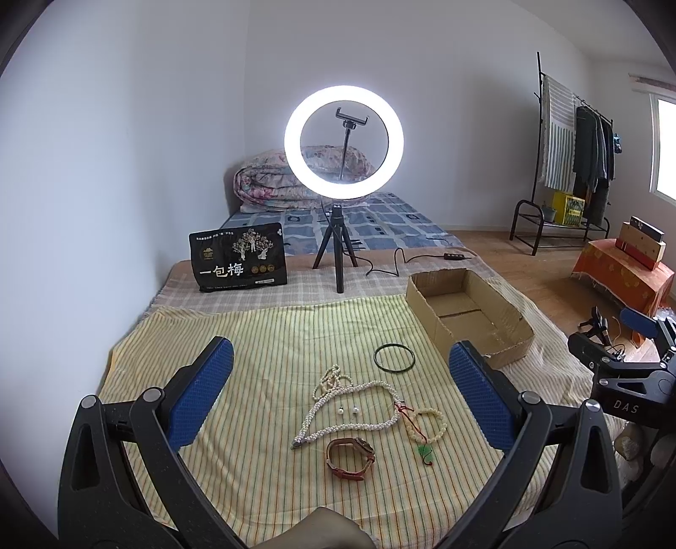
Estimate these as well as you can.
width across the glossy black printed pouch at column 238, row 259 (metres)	0.149
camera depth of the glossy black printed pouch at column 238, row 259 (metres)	0.591
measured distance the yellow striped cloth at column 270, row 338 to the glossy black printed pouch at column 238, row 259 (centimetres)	23.1
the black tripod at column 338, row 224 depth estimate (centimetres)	61.6
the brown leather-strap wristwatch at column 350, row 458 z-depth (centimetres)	25.9
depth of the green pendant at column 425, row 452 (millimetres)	258
